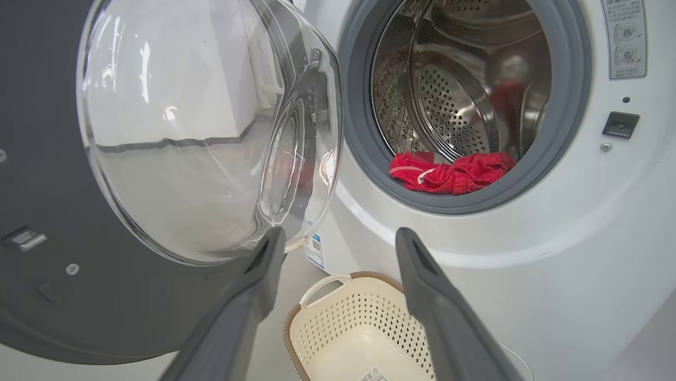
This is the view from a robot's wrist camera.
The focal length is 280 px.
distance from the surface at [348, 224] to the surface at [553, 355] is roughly thirty-five centimetres
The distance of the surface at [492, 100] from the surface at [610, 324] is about forty-nine centimetres.
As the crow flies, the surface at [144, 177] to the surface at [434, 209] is thirty-six centimetres.
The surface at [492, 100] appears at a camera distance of sixty-four centimetres.
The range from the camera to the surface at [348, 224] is fifty-five centimetres.
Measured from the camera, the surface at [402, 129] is sixty-nine centimetres away.
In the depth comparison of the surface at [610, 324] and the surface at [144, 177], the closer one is the surface at [144, 177].
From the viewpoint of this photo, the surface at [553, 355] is thirty-five centimetres away.
